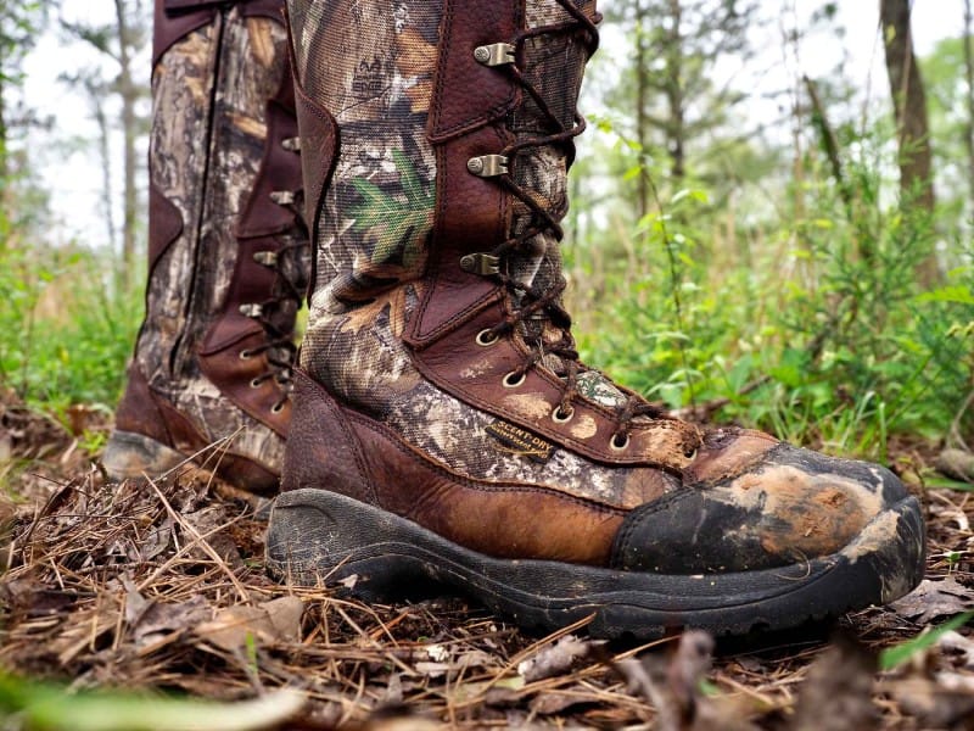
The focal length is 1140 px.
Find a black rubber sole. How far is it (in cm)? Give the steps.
Pixel: (583, 591)
Endpoints: (267, 557), (905, 591)
Size in the image = √((905 - 267)² + (591 - 557)²) = 639 px
True size ≈ 30.2 cm
Depth = focal length · true size / size in the image = 1140 · 30.2 / 639 = 53.9 cm
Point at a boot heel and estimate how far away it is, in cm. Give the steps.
Pixel: (347, 547)
Endpoints: (269, 525), (435, 572)
Size in the image = √((435 - 269)² + (572 - 525)²) = 173 px
True size ≈ 8.8 cm
Depth = focal length · true size / size in the image = 1140 · 8.8 / 173 = 58.0 cm
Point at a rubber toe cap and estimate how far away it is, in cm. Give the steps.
Pixel: (759, 517)
Endpoints: (613, 551), (900, 483)
Size in the image = √((900 - 613)² + (551 - 483)²) = 295 px
True size ≈ 13.7 cm
Depth = focal length · true size / size in the image = 1140 · 13.7 / 295 = 52.9 cm
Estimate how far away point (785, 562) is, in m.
0.519
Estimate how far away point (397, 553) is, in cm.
57.5
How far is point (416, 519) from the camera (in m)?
0.580
